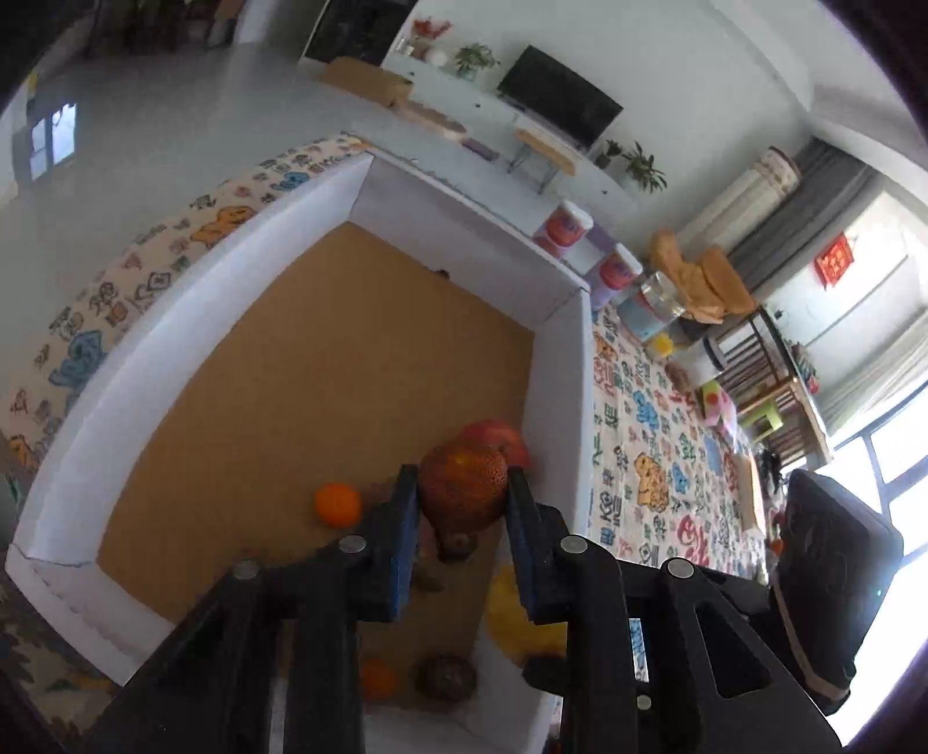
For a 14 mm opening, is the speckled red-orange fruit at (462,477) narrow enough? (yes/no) no
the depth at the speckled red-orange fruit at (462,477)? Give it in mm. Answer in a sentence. The depth is 105 mm.
